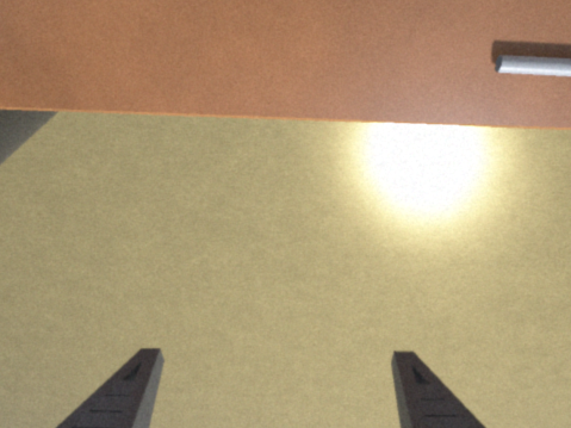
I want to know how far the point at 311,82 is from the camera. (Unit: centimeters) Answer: 17.5 cm.
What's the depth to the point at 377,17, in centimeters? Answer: 15.9 cm.
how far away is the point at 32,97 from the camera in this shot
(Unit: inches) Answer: 7.3 in.
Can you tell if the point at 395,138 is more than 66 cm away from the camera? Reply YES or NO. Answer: YES.
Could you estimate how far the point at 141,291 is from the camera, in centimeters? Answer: 123.9 cm.
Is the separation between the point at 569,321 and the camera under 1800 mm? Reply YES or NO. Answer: YES.
